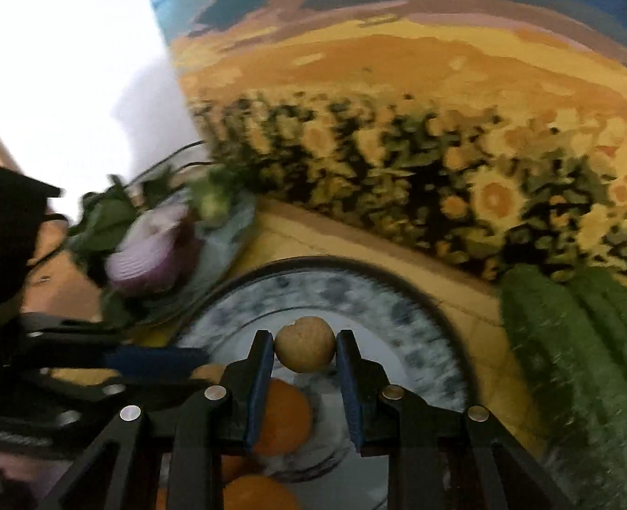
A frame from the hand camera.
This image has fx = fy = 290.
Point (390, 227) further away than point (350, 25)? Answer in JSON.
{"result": true}

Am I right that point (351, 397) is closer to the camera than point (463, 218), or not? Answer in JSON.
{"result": true}

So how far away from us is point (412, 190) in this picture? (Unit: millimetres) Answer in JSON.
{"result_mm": 146}

